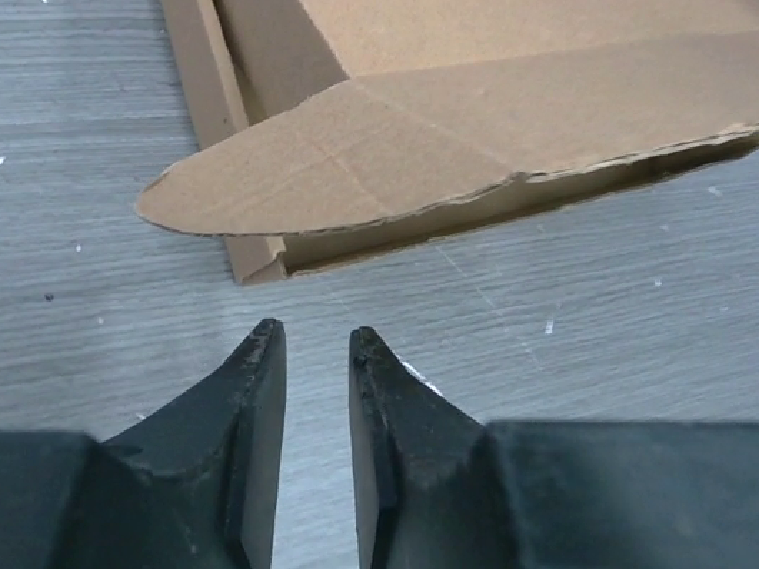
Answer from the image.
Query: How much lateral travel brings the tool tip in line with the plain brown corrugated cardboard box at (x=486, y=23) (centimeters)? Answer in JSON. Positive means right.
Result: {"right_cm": 4.7}
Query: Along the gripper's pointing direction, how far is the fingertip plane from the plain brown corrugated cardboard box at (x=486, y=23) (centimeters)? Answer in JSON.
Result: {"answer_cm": 7.6}
